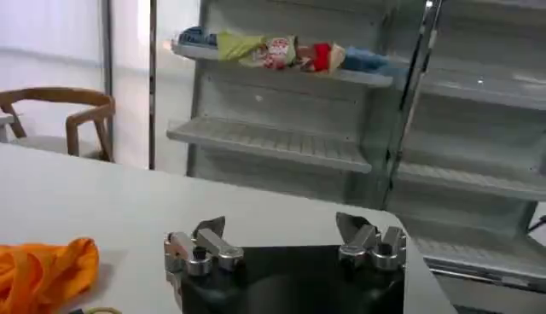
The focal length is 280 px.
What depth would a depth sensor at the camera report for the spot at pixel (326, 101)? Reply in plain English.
58.1 inches, roughly.

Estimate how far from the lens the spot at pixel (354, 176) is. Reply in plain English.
About 59.9 inches from the camera.

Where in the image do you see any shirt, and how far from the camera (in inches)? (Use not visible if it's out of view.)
(43, 270), 12.1 inches

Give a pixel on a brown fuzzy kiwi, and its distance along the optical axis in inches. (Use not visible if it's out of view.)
not visible

